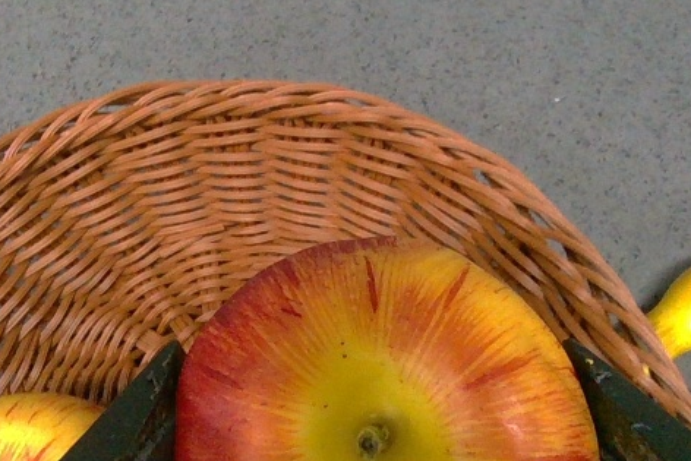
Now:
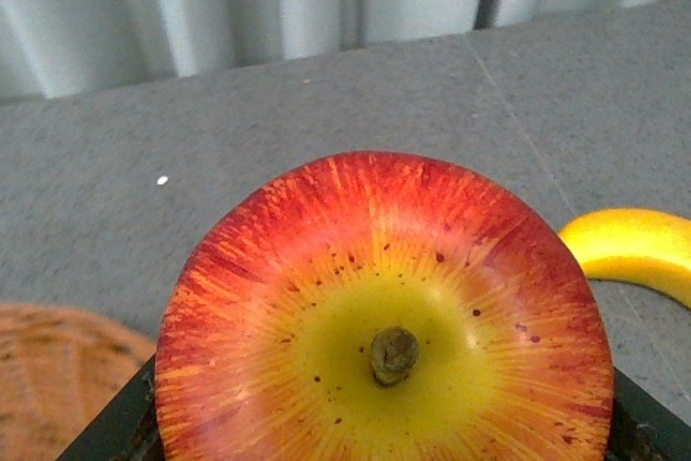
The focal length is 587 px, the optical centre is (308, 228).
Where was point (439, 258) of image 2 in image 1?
moved
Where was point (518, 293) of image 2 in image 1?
moved
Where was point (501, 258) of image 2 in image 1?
moved
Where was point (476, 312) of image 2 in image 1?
moved
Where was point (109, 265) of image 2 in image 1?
[299, 73]
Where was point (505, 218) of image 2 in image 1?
moved
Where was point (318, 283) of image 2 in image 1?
moved
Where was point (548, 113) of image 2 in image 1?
out of view
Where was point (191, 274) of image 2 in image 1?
moved
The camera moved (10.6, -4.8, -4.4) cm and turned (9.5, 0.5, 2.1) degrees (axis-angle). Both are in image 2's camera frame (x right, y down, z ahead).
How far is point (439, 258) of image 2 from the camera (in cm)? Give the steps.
Match in image 1: it moved, so can't triangulate
Depth ≈ 7.8 cm
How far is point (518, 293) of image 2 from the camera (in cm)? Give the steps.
Match in image 1: it moved, so can't triangulate
Depth ≈ 7.6 cm
